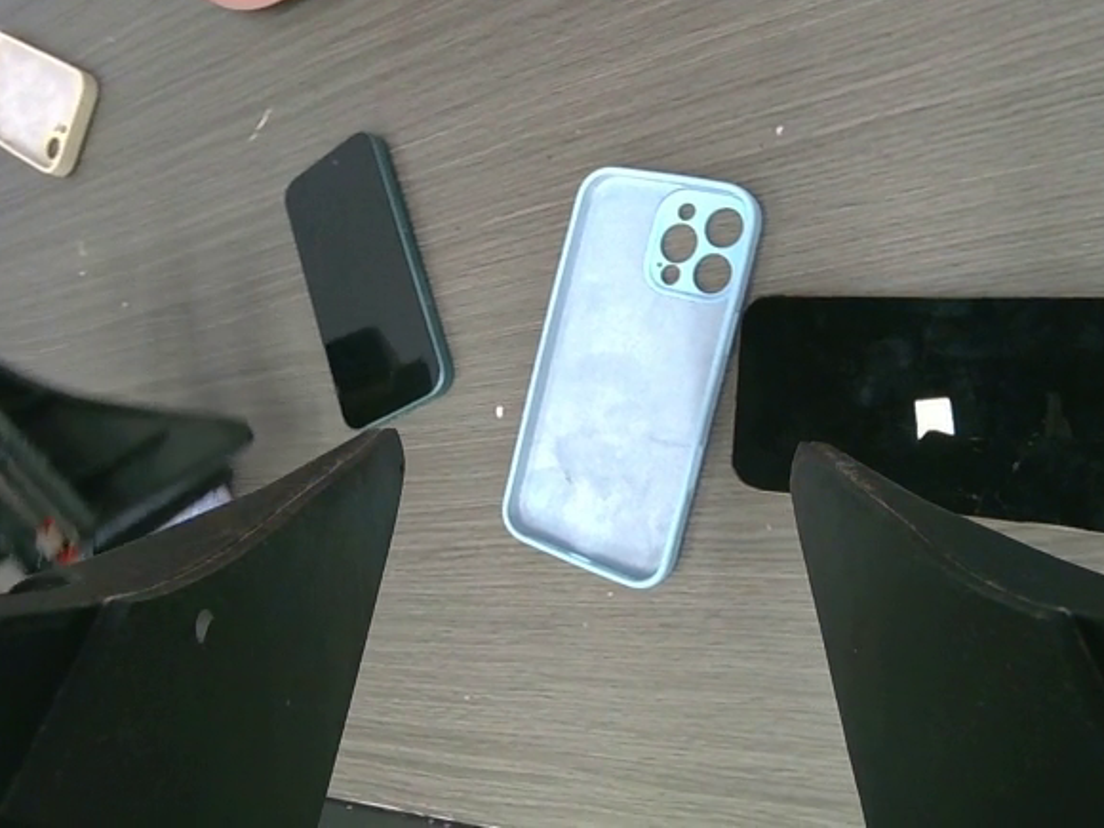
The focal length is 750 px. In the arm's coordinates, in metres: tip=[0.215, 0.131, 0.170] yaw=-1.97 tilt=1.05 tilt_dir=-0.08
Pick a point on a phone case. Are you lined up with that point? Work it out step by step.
Phone case: at (634, 341)
Going straight down, the gripper lands at: (790, 451)
Offset right in the picture ≈ -0.063 m
Offset up in the picture ≈ 0.045 m
Picture right, in the arm's axes = (cos(yaw), sin(yaw)) = (cos(-1.97), sin(-1.97)) = (-0.389, -0.921)
Picture up, in the arm's axes = (-sin(yaw), cos(yaw)) = (0.921, -0.389)
Move = offset right · picture right + offset up · picture up = -0.063 · (-0.389, -0.921) + 0.045 · (0.921, -0.389) = (0.066, 0.041) m
Target = tip + move = (0.215, 0.131) + (0.066, 0.041) = (0.281, 0.172) m
Length of the move = √(0.066² + 0.041²) = 0.078 m
Lined up (within 0.02 m)? 0.078 ≥ 0.02, so no
